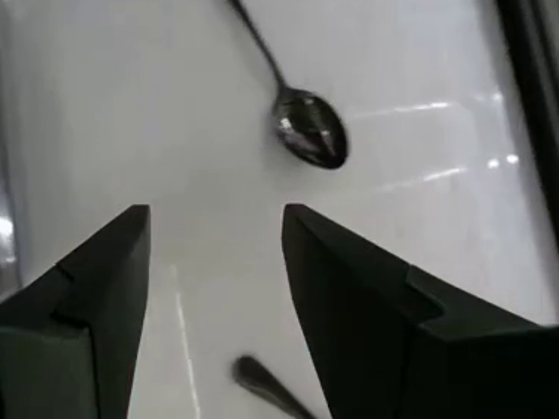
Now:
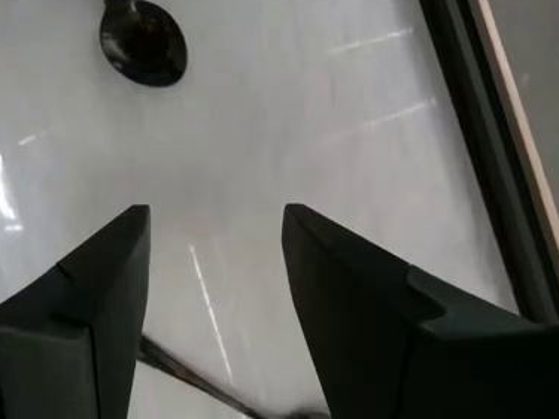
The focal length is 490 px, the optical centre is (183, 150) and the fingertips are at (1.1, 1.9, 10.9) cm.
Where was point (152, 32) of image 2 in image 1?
[319, 121]
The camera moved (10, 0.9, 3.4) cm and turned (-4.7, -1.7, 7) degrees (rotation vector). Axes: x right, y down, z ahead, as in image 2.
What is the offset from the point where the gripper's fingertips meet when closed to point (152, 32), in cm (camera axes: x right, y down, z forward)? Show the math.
In image 1: (319, 121)
Lens distortion: small
Corrected for the turn = (319, 121) rotated by (4.7, 1.7, -7) degrees = (329, 62)
Parallax in x = 329 - 152 = 177 px
Pixels from centre = 329 - 183 = 146 px
Depth = (focal length * move right - pixels from centre * move ahead) / parallax = (490 * 10 - 146 * 3.4) / 177 = (4900 - 496.4) / 177 = 4403.6 / 177 = 24.9 cm
Right of the camera = (x - centre x) * depth / focal length = (152 - 183) * 24.9 / 490 = -1.6 cm
Down from the camera = (y - centre y) * depth / focal length = (32 - 150) * 24.9 / 490 = -6.0 cm
Offset = (right, down, depth) - fingertips = (-1.6, -6.0, 24.9) - (1.1, 1.9, 10.9) = (-2.7, -7.9, 14.0) cm
Between the fingers? no
